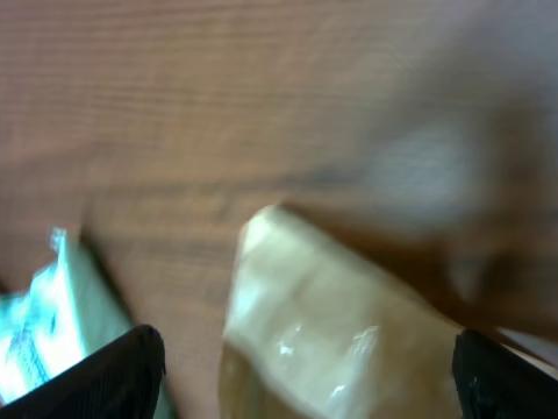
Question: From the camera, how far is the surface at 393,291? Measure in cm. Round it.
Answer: approx. 11 centimeters

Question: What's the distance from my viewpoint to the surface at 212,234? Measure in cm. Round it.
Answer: approx. 14 centimeters

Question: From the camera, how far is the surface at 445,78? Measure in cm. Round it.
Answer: approx. 9 centimeters

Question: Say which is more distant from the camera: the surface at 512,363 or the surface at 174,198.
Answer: the surface at 174,198

